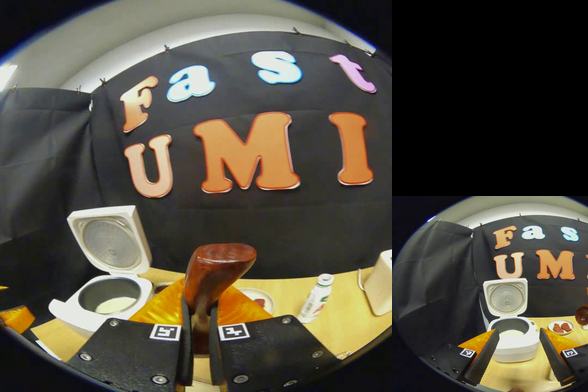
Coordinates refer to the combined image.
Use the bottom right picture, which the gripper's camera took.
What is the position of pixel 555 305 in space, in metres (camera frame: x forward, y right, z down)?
(0.639, 0.609, 0.125)

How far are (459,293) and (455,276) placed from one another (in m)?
0.20

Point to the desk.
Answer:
[532, 370]

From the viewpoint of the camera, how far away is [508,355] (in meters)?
0.24

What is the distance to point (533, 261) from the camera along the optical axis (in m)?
0.66

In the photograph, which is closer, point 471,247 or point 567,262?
point 567,262

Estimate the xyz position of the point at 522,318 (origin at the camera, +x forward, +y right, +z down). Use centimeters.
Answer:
(45.6, 17.8, 16.3)

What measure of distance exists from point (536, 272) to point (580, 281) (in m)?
0.45

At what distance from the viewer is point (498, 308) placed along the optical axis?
0.51 metres

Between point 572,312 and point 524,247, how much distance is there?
88.9 cm

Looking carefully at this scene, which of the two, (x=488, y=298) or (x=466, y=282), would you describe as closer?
(x=488, y=298)

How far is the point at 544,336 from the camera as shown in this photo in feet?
0.31

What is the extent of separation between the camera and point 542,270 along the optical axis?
63.6cm

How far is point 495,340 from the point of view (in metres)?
0.13

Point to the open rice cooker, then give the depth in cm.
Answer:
[513,337], 27.2 cm

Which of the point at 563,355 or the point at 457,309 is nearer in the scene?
the point at 563,355

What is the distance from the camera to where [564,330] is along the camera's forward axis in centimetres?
37.7

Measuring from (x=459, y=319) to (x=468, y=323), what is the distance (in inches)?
5.54

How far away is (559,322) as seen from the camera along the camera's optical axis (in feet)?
1.60
